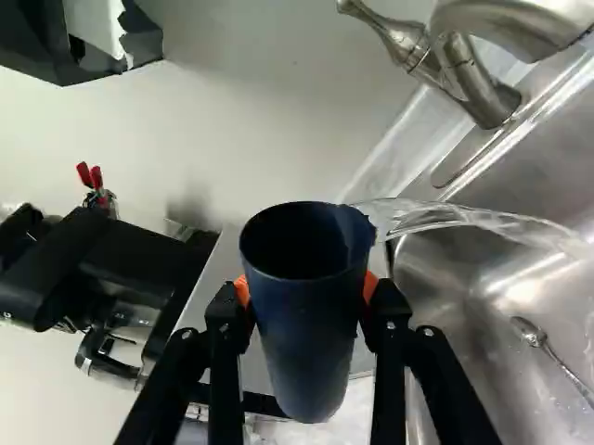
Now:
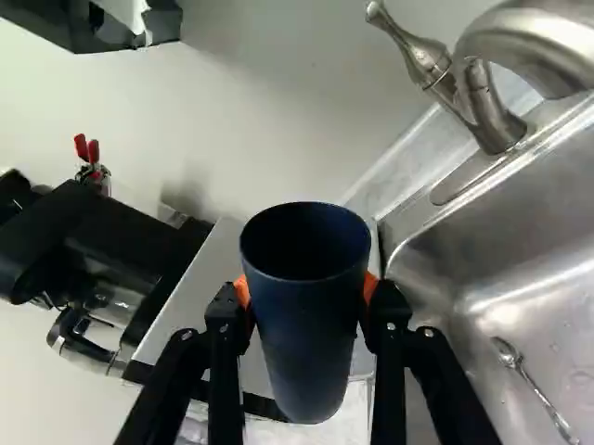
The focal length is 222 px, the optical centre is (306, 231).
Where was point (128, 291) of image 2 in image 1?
[145, 308]
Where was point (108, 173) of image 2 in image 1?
[113, 197]
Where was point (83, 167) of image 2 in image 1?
[88, 193]
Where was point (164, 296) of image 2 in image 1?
[179, 309]
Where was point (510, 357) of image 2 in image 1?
[533, 336]
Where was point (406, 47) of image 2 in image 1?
[383, 32]
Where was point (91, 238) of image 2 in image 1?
[103, 261]
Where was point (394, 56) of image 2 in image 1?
[376, 42]
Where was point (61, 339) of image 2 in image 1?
[88, 361]
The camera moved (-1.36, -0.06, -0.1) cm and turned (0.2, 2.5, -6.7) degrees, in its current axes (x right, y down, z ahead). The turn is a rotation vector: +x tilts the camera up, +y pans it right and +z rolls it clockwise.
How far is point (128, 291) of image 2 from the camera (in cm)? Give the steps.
In image 1: (145, 308)
Lens distortion: small
Corrected for the turn = (145, 308) rotated by (-0.2, -2.5, 6.7) degrees = (121, 291)
Shift in x = 121 − 128 = -7 px, too small to triangulate
Estimated depth ≈ 49.2 cm
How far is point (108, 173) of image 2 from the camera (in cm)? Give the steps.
In image 1: (113, 197)
Lens distortion: small
Corrected for the turn = (113, 197) rotated by (-0.2, -2.5, 6.7) degrees = (101, 173)
Shift in x = 101 − 108 = -7 px, too small to triangulate
Estimated depth ≈ 53.1 cm
